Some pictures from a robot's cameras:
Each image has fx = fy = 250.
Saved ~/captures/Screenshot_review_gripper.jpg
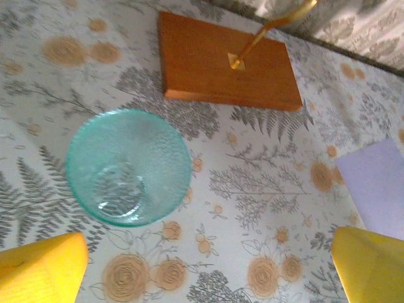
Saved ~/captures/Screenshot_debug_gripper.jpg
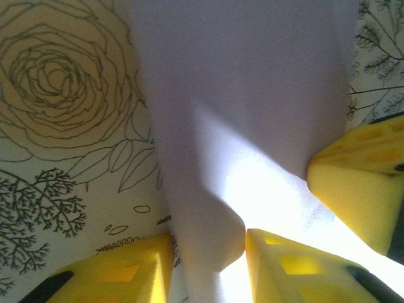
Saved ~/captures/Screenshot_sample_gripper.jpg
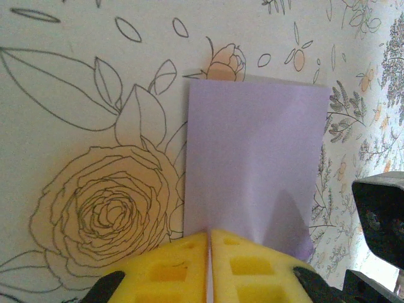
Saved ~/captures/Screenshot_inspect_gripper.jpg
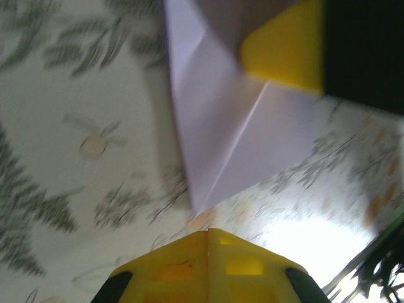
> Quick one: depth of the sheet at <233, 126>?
4.8 inches.
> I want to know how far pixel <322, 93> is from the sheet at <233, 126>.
1.8 inches.
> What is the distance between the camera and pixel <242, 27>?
4.4 inches.
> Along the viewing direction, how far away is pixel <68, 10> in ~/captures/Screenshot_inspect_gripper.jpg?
2.9 inches.
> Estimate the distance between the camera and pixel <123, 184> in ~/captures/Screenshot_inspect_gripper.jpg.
3.9 inches.
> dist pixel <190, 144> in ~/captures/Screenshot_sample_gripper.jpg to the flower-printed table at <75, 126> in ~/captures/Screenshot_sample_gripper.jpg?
1.4 inches.
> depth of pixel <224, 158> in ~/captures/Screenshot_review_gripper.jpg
11.9 inches.
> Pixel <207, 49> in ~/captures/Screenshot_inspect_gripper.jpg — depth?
4.1 inches.
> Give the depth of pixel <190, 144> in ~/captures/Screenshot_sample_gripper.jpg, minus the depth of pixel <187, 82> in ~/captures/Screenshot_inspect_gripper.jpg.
-0.9 inches.
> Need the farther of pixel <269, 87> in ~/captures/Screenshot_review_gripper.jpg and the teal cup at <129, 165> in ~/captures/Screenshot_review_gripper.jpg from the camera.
Pixel <269, 87> in ~/captures/Screenshot_review_gripper.jpg.
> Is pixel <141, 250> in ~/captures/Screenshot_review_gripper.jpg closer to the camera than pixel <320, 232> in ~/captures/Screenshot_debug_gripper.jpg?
No.
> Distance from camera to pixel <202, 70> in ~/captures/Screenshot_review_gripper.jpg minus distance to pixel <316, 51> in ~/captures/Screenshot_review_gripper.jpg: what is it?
-6.1 inches.
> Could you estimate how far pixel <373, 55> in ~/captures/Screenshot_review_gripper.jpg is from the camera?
21.4 inches.
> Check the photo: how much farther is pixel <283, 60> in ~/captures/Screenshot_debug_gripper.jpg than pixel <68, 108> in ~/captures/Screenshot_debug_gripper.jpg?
0.9 inches.
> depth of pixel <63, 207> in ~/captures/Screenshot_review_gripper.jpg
8.4 inches.
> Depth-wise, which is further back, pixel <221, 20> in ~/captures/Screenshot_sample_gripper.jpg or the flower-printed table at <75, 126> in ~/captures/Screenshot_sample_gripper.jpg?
Pixel <221, 20> in ~/captures/Screenshot_sample_gripper.jpg.
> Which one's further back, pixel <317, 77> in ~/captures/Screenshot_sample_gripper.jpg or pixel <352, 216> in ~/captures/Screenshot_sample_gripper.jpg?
Pixel <352, 216> in ~/captures/Screenshot_sample_gripper.jpg.
